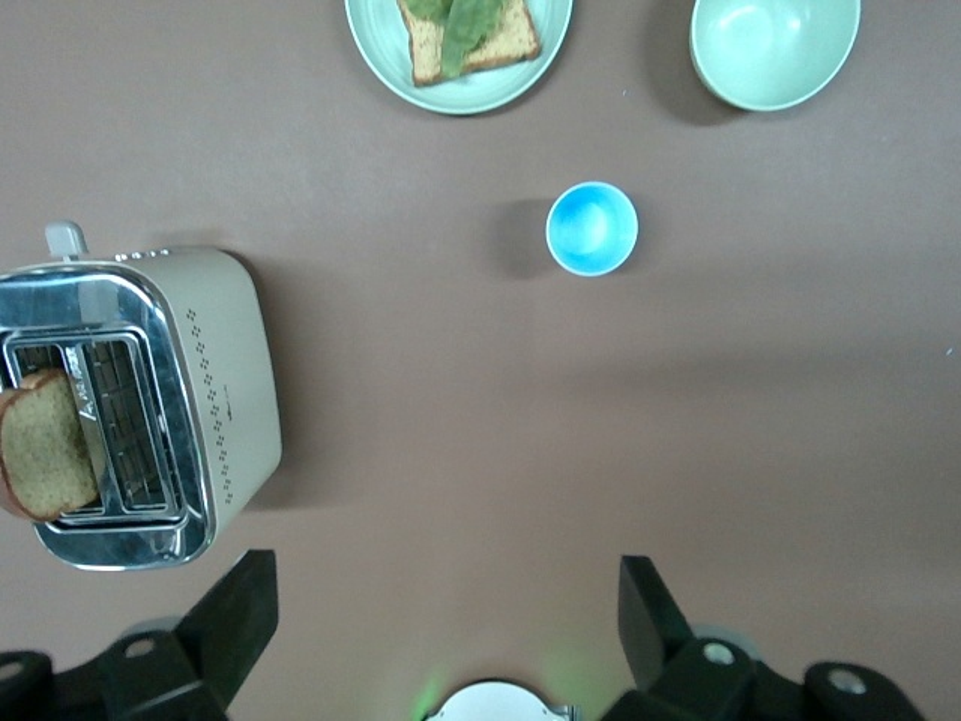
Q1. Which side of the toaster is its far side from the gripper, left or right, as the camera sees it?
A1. left

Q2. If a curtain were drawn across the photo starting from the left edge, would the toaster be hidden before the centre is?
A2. yes

